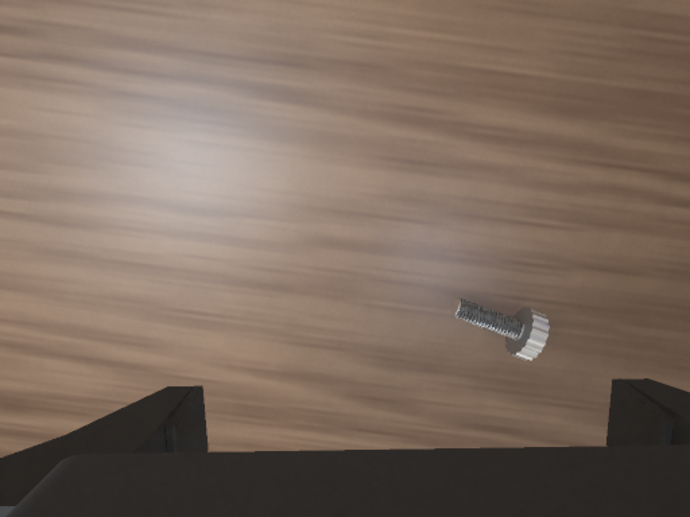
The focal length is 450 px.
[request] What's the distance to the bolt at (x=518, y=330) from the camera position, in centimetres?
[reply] Approx. 16.7 cm
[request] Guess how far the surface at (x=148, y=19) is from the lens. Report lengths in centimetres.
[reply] Approx. 15.8 cm
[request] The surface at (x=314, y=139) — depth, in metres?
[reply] Approx. 0.166 m
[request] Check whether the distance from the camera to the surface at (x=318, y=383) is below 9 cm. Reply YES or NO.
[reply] NO
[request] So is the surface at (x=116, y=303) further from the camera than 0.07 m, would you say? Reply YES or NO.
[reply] YES
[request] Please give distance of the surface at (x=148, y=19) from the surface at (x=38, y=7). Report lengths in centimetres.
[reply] Approx. 3.9 cm
